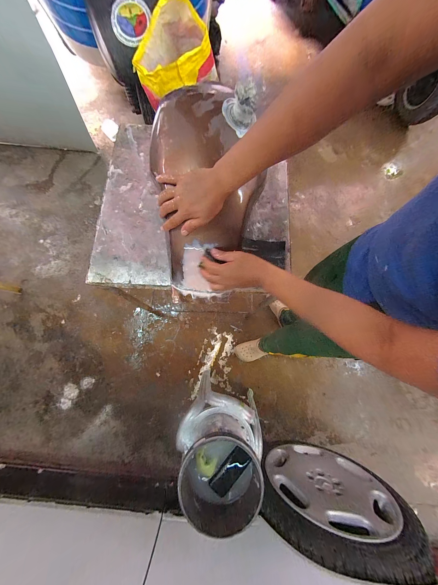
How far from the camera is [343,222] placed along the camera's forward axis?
1442 millimetres

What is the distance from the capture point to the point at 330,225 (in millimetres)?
1437

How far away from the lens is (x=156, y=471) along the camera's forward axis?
102.1 centimetres

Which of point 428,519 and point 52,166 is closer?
point 428,519

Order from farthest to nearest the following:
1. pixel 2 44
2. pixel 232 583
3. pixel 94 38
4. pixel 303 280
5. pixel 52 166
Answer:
pixel 52 166 > pixel 94 38 > pixel 2 44 > pixel 232 583 > pixel 303 280

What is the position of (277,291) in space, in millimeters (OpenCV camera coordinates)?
(121, -3, 409)

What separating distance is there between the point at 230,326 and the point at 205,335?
166mm

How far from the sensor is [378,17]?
217 millimetres

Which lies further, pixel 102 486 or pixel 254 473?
pixel 102 486

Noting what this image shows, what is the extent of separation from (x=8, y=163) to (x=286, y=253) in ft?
6.878

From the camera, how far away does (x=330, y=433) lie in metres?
1.112

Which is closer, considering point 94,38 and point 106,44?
point 106,44

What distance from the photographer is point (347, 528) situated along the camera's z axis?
637 millimetres

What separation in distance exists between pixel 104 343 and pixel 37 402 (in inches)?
18.93

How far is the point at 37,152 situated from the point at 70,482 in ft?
6.897

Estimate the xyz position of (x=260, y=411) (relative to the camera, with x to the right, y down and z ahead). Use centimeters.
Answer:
(23.5, 66.5, 112.1)

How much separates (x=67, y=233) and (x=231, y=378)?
144.6cm

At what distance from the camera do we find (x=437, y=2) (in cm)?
20.5

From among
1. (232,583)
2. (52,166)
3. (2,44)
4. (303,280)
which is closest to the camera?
(303,280)

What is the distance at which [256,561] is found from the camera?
0.554 meters

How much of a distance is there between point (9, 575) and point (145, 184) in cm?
112.0

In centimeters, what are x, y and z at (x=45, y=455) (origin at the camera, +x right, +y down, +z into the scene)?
(-93.6, 87.9, 107.7)

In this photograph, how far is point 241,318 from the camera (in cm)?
126.6
